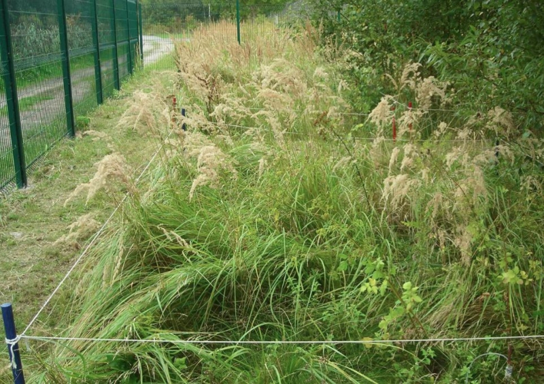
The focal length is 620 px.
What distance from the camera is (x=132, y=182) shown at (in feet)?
11.5

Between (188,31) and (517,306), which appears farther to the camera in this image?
(188,31)

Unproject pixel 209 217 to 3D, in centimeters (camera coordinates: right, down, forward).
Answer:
(-38, 15, 376)

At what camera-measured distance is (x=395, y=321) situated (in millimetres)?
2986

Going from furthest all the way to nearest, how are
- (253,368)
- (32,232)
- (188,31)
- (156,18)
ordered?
1. (156,18)
2. (188,31)
3. (32,232)
4. (253,368)

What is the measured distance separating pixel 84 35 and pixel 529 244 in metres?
8.22

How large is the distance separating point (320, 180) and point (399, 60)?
2.44m

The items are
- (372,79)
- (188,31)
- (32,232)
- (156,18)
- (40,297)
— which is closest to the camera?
(40,297)

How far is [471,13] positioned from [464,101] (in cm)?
99

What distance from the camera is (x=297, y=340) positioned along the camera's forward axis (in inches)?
118

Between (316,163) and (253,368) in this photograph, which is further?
(316,163)

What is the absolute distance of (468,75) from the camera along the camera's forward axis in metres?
4.01

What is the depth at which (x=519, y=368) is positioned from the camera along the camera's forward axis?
2.74 meters

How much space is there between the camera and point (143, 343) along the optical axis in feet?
9.22

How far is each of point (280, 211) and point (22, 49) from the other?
13.0 ft

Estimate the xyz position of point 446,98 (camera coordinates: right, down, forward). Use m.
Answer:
(1.29, -0.69, 4.57)

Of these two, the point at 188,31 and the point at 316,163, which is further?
the point at 188,31

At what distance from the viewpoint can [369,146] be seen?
4.93 m

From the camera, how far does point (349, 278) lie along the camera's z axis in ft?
11.1

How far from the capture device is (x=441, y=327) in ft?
9.59

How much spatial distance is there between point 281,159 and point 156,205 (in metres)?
0.90

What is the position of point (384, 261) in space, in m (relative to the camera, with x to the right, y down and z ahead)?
(0.63, 0.39, 3.45)

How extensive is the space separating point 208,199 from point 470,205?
1.70m
